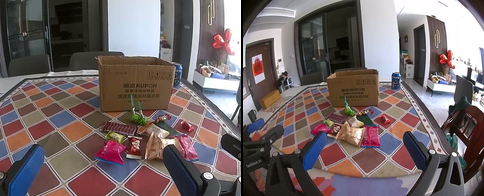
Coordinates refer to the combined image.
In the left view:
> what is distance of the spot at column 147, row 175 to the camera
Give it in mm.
It's roughly 248 millimeters from the lens.
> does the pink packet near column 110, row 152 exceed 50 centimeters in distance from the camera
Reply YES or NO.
NO
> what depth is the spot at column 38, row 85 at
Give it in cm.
65.3 centimeters, roughly.
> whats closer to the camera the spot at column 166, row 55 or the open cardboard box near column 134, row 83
The open cardboard box near column 134, row 83 is closer to the camera.
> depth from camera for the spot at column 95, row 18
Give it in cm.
It's 151.5 centimeters away.
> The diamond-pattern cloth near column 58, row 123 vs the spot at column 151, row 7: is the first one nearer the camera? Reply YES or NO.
YES
